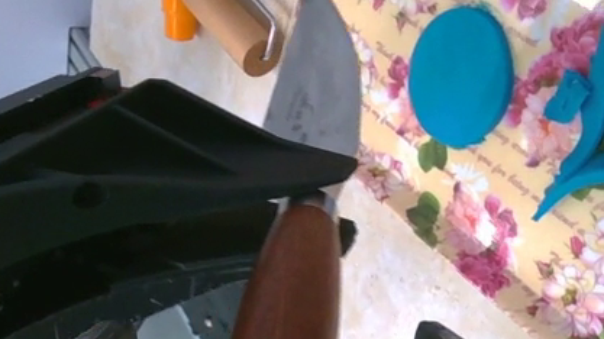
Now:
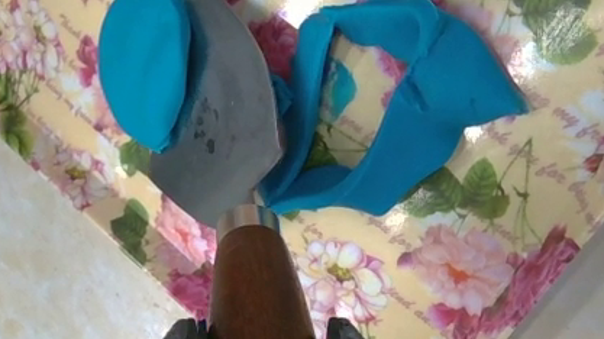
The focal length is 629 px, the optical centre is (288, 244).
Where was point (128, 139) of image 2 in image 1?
[428, 139]
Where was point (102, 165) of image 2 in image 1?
[400, 165]
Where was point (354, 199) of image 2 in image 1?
out of view
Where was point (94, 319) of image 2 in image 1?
[376, 302]
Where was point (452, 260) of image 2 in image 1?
out of view
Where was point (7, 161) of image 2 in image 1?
hidden
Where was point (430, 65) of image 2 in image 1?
out of view
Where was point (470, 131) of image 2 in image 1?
out of view
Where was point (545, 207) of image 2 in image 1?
out of view
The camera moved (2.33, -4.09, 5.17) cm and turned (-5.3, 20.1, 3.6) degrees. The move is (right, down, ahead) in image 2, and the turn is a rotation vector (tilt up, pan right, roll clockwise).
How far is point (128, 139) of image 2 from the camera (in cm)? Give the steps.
In image 1: (428, 139)
Lens distortion: small
Corrected for the turn = (428, 139) rotated by (5.3, -20.1, -3.6) degrees = (196, 78)
Disparity in x = 196 - 128 = 68 px
Pixels from centre = 196 - 288 = -92 px
Depth = (focal length × move right - pixels from centre × move ahead) / disparity = (629 × 2.33 - (-92) × 5.17) / 68 = (1465.57 - (-475.64)) / 68 = 1941.21 / 68 = 28.5 cm
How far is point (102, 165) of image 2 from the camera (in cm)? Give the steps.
In image 1: (400, 165)
Lens distortion: small
Corrected for the turn = (400, 165) rotated by (5.3, -20.1, -3.6) degrees = (170, 104)
Disparity in x = 170 - 102 = 68 px
Pixels from centre = 170 - 288 = -118 px
Depth = (focal length × move right - pixels from centre × move ahead) / disparity = (629 × 2.33 - (-118) × 5.17) / 68 = (1465.57 - (-610.06)) / 68 = 2075.63 / 68 = 30.5 cm
